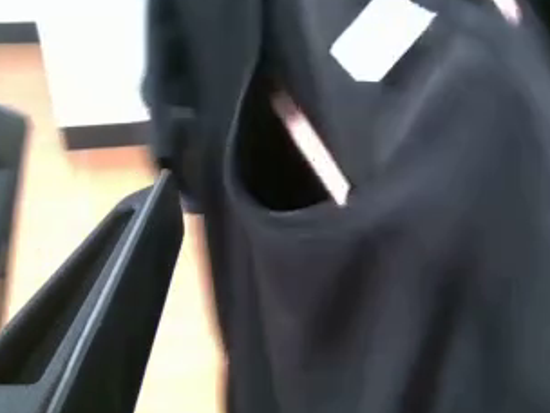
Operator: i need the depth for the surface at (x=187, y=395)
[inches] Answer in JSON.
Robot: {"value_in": 48.7}
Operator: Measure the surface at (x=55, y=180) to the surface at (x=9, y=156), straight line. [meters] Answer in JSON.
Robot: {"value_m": 1.269}
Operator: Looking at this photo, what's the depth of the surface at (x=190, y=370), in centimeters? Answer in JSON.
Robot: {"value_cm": 128.2}
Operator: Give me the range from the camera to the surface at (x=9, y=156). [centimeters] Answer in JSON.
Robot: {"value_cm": 54.9}
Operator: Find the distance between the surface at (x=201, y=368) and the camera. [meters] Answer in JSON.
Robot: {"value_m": 1.283}
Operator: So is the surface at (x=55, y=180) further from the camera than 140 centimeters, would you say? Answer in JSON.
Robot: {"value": true}
